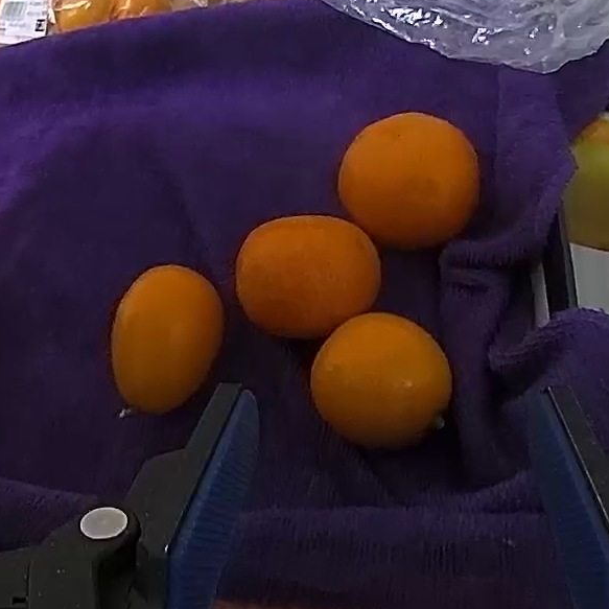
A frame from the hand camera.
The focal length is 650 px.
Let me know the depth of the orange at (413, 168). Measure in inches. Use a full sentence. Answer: Along the camera's viewing axis, the orange at (413, 168) is 7.1 inches out.
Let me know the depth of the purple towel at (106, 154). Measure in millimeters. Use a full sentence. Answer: Along the camera's viewing axis, the purple towel at (106, 154) is 250 millimeters out.
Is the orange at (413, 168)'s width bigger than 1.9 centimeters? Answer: yes
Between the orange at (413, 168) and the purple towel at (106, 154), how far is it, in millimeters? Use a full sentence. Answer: The vector from the purple towel at (106, 154) to the orange at (413, 168) has a length of 146 millimeters.
